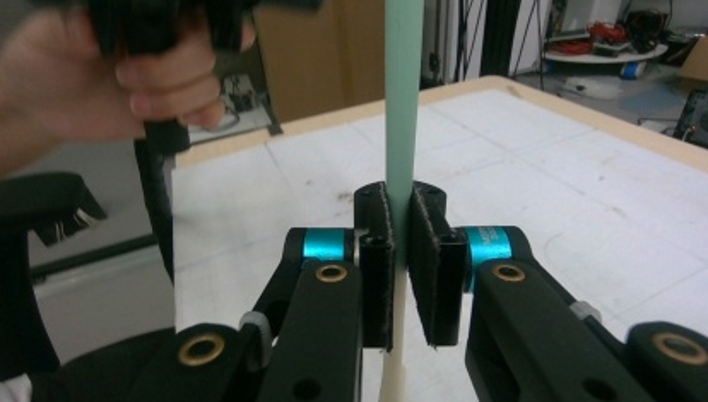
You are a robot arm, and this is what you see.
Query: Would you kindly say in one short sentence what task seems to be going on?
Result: The gripper seems to be holding a long, thin stick upright between its jaws.
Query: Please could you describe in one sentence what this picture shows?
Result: A black gripper with bright blue parts holds a pale green and cream stick over a white-topped table with a wooden edge, while a person's hand grips a black device at the upper left.
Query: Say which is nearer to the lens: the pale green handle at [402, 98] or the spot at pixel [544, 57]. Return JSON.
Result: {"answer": "pale green handle at [402, 98]"}
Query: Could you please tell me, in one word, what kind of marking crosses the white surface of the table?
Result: Lines
